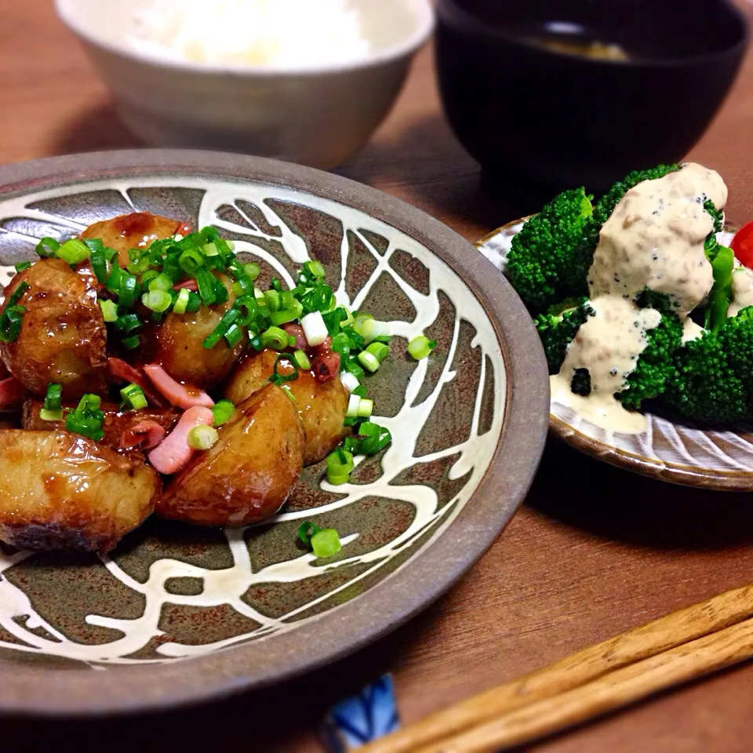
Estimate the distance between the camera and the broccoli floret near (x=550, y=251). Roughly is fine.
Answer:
0.34 meters.
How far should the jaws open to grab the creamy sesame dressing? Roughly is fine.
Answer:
0.05 meters.
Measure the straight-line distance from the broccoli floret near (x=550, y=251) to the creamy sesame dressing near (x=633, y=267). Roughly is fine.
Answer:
0.03 meters.
